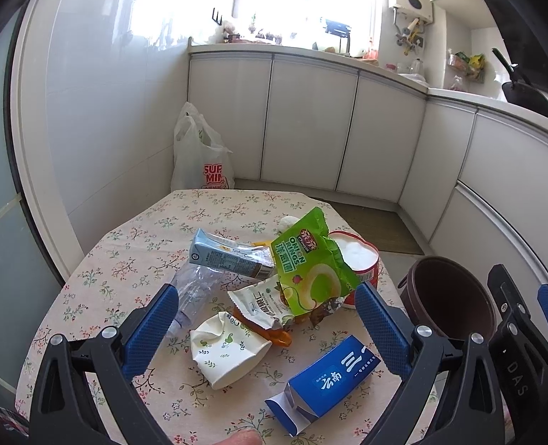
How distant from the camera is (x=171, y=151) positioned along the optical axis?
85.7 cm

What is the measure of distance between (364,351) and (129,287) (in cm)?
35.5

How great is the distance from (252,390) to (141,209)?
0.73m

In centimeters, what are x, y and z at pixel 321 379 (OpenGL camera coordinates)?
(5.1, -16.5, -18.4)

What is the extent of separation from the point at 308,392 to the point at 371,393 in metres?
0.10

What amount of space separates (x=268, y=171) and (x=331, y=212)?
1.970ft

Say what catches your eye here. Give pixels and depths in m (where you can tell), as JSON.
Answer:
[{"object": "crumpled clear plastic bottle", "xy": [196, 292]}, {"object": "red instant-noodle tub", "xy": [364, 264], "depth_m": 0.281}, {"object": "torn white wrapper", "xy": [260, 303], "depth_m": 0.275}, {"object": "floral-print cloth", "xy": [136, 246], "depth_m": 0.372}, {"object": "pale blue drink carton", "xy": [228, 258], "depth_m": 0.291}]

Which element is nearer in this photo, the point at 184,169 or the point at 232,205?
the point at 232,205

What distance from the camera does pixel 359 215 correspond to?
1116 millimetres

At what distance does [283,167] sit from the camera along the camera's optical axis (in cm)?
108.2

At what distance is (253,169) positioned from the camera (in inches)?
43.14

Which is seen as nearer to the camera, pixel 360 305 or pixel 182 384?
pixel 360 305

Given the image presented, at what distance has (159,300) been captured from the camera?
84mm

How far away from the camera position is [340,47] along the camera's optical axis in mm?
1015

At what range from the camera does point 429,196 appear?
33.09 inches

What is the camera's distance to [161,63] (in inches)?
23.40

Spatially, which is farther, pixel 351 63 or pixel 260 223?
pixel 351 63

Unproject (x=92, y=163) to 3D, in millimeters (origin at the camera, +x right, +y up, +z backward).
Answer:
(-482, 160, -422)
